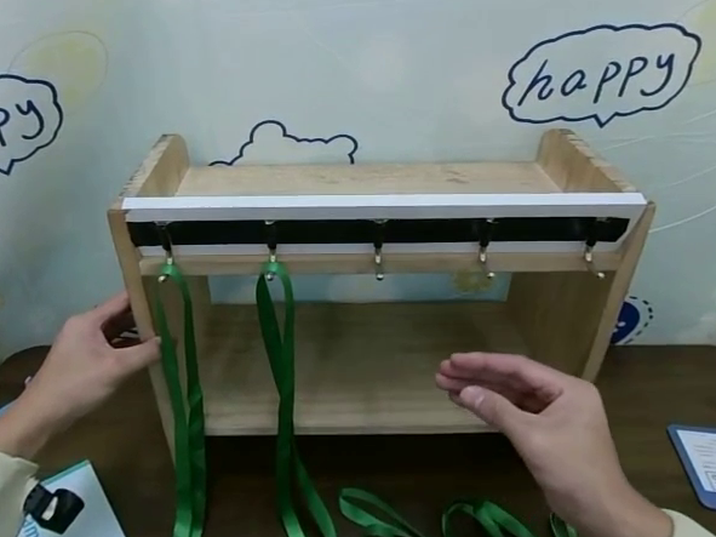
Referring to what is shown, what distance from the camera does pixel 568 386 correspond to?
0.398 metres

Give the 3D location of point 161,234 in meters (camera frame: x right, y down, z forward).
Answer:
(-0.145, -0.028, 0.411)

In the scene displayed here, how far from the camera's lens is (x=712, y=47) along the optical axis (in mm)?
548

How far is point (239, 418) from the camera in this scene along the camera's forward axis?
22.57 inches

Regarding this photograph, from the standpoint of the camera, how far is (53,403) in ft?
1.374

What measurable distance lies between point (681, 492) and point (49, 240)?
783 mm

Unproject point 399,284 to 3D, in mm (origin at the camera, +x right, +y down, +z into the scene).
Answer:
(52, 22, 743)

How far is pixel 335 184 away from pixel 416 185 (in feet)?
0.261

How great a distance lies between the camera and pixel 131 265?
431 mm

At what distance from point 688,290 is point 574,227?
429 millimetres

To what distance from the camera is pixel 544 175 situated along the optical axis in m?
0.584

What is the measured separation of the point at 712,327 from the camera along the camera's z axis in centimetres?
84.2

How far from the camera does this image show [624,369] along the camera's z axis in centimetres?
88.2

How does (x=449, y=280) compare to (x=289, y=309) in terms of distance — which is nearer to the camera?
(x=289, y=309)

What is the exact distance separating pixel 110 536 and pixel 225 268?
0.338 m

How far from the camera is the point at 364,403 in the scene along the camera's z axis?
23.46 inches

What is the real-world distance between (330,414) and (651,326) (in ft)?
1.632

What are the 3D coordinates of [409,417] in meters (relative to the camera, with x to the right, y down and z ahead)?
(0.049, 0.161, 0.586)

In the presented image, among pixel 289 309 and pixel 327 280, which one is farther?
pixel 327 280

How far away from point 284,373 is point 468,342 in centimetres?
28.5
